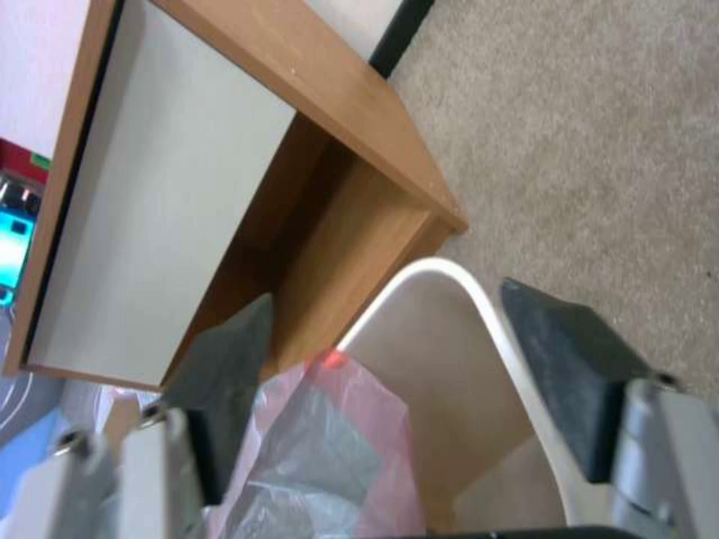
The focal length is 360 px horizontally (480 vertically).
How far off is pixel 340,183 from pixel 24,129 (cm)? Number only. 54.5
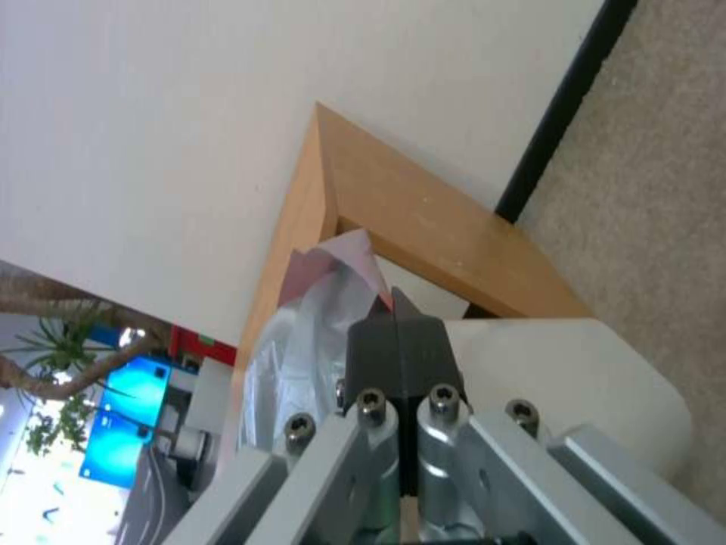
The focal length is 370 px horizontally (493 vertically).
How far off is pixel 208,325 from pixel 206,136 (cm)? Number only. 29.5
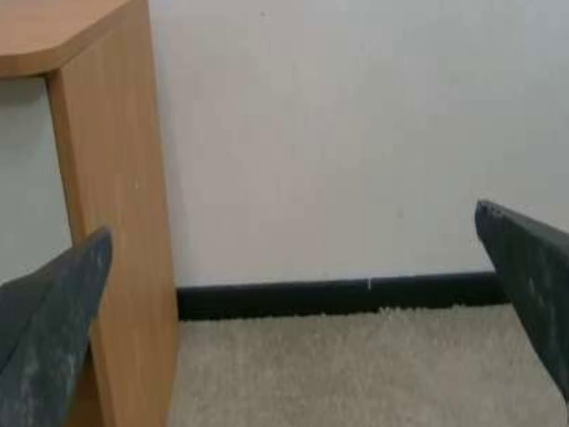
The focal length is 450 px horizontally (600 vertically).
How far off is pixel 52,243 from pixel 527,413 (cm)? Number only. 68.5
